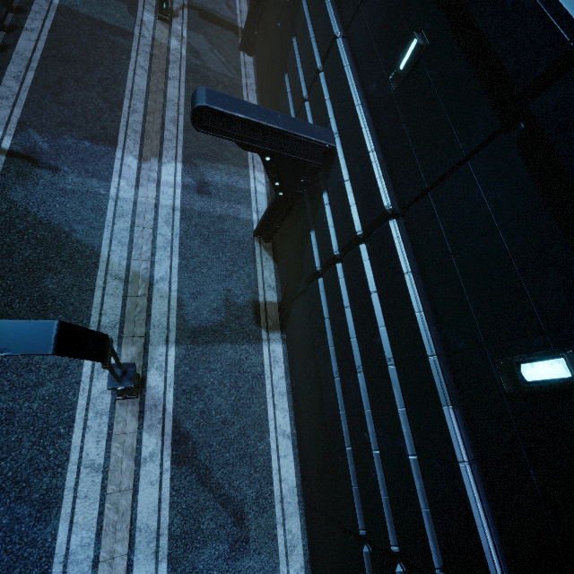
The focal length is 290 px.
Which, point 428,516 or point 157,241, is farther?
point 157,241

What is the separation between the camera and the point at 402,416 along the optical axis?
5125 mm

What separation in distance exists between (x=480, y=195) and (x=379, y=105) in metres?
3.56

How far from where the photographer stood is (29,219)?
8367 mm

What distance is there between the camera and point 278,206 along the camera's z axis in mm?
9898

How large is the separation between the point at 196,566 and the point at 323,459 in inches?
153

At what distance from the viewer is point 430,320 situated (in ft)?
16.2

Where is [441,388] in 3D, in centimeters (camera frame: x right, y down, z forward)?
(242, 159, 448)

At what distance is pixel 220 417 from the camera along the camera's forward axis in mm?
8406

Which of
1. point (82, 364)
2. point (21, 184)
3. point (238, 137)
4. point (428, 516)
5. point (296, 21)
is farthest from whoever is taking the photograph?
point (296, 21)

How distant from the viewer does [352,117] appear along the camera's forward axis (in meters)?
7.03

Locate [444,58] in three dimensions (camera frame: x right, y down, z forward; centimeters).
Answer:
(275, -398, 501)

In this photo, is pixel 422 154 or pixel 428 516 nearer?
pixel 428 516

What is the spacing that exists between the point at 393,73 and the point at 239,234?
6.98 metres

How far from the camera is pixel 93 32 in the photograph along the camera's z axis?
39.8 feet

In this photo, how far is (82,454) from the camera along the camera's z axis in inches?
271

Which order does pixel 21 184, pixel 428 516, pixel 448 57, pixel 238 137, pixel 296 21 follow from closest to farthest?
pixel 428 516
pixel 448 57
pixel 238 137
pixel 21 184
pixel 296 21

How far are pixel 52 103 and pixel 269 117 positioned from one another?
28.9 ft

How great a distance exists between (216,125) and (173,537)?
990 centimetres

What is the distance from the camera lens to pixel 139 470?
23.7ft

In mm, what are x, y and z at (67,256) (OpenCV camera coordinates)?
(-6423, -906, 8406)

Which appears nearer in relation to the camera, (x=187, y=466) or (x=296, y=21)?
(x=187, y=466)

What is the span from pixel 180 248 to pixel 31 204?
170 inches
